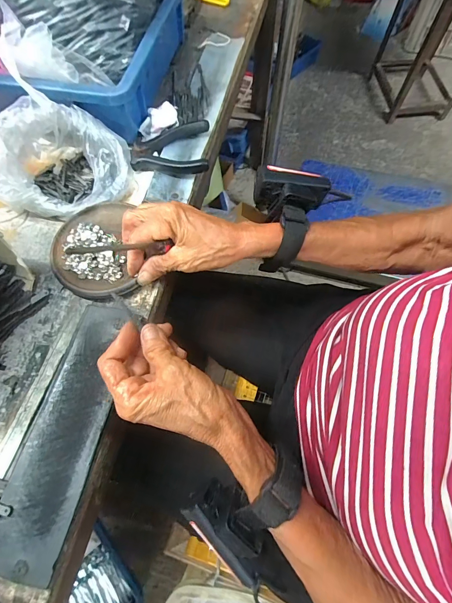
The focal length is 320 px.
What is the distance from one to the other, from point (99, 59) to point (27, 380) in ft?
1.247

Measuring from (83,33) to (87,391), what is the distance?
404 millimetres

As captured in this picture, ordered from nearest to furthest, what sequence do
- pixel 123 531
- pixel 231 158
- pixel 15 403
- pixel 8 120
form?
pixel 15 403
pixel 8 120
pixel 123 531
pixel 231 158

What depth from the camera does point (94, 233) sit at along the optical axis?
13.54 inches

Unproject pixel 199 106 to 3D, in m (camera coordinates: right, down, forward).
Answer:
(-0.037, -0.260, 0.438)

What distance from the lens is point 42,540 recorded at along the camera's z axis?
0.217 metres

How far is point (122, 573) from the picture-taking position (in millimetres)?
657

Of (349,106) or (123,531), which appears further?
(349,106)

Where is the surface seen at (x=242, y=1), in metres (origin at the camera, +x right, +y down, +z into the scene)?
(0.025, -0.505, 0.567)

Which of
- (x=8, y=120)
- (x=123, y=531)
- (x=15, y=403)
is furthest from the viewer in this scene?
(x=123, y=531)

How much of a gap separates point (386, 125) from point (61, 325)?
1.546m

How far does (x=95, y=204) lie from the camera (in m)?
0.353

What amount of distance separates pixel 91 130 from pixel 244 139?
3.017ft

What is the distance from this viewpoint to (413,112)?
53.61 inches

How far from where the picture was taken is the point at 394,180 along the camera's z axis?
1090 millimetres

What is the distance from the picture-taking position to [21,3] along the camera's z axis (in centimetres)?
35.6

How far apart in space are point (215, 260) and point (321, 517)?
21.7 centimetres

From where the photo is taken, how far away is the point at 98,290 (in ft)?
1.014

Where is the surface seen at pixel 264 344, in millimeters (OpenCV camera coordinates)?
(49, 58, 420)

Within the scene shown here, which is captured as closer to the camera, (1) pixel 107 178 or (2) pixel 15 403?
(2) pixel 15 403

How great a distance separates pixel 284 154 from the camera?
128.0 centimetres

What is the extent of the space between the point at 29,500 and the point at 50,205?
11.34 inches

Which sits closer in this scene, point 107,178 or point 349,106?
point 107,178
